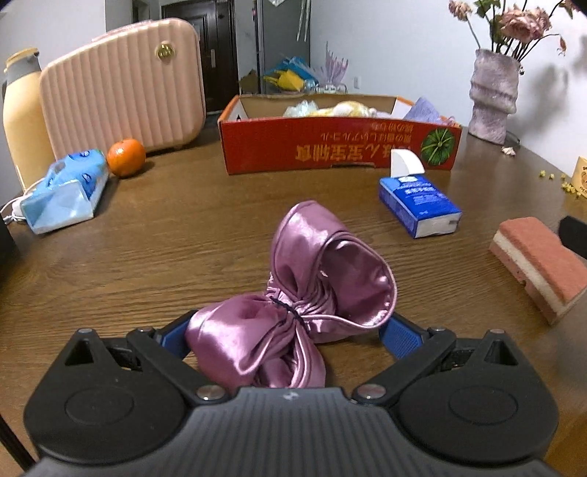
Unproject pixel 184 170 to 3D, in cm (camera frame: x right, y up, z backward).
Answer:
(-15.1, 10.5, -35.4)

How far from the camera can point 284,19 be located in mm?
2132

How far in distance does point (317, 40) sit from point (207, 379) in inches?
114.61

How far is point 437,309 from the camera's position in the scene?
16.5 centimetres

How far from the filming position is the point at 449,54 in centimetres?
77.2

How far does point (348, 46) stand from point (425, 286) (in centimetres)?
207.8

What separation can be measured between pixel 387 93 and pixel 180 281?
1.56m

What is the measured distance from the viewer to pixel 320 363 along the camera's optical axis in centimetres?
11.7

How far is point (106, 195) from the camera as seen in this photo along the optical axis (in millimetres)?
313

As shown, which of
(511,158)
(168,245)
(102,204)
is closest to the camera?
(168,245)

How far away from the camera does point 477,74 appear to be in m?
0.46

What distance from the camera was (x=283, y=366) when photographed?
108 mm

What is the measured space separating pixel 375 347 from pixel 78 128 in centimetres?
52.5

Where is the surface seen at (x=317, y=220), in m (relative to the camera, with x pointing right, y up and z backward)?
(0.011, 0.011, -0.116)

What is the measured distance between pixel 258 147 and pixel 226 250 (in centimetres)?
15.1

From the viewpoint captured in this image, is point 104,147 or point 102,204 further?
point 104,147

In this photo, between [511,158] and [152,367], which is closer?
[152,367]

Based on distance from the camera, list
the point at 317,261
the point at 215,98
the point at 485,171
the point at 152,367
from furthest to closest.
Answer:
the point at 215,98 > the point at 485,171 > the point at 317,261 > the point at 152,367

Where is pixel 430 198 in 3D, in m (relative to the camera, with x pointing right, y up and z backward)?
(0.127, 0.043, -0.228)

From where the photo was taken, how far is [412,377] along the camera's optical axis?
65 mm

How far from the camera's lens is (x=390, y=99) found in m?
0.48

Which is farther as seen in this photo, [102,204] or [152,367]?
[102,204]

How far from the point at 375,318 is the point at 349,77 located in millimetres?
2074
